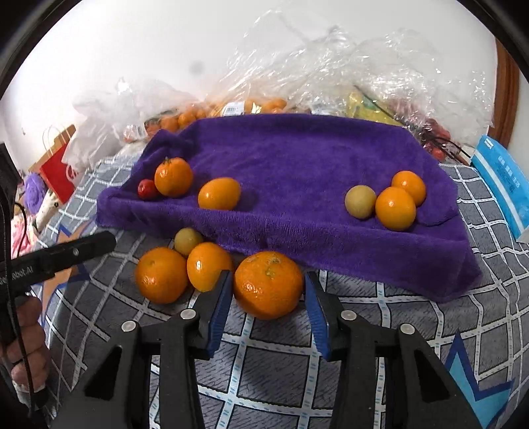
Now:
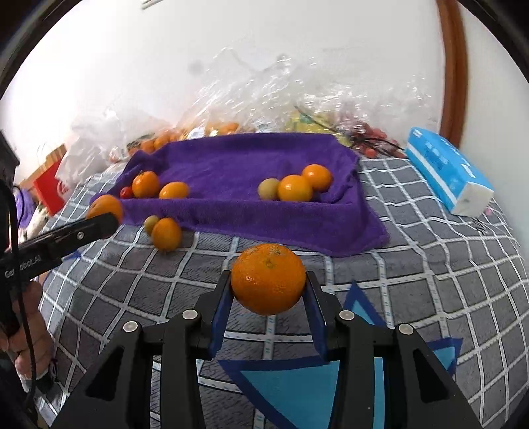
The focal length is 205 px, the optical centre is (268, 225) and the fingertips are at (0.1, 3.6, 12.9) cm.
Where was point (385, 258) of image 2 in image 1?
[483, 304]
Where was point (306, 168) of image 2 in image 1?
[399, 175]
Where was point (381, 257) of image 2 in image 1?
[479, 302]
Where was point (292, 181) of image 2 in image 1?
[395, 196]
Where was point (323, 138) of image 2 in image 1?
[395, 131]
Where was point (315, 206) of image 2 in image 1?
[436, 243]
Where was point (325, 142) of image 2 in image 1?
[399, 137]
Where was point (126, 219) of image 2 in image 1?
[149, 228]
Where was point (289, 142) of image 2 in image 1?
[357, 130]
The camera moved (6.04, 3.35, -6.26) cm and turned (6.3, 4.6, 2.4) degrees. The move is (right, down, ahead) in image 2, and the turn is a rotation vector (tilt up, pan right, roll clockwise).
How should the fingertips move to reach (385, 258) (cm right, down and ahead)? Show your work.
In image 1: (483, 304)
Lens distortion: too large to triangulate
Depth by eye ≈ 14.7 cm
Right of the camera ≈ 9.7 cm
Down from the camera ≈ 2.8 cm
From the fingertips = (right, down, depth) − fingertips = (9.7, 2.8, 14.7) − (0.1, 3.6, 12.9) = (9.6, -0.8, 1.8) cm
Would the fingertips close on that exact spot? no
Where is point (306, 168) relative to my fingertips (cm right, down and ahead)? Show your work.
In image 1: (399, 175)
Lens distortion: too large to triangulate
Depth by eye ≈ 22.7 cm
Right of the camera ≈ 4.5 cm
Down from the camera ≈ -6.5 cm
From the fingertips = (right, down, depth) − fingertips = (4.5, -6.5, 22.7) − (0.1, 3.6, 12.9) = (4.4, -10.1, 9.8) cm
Would the fingertips close on that exact spot? no
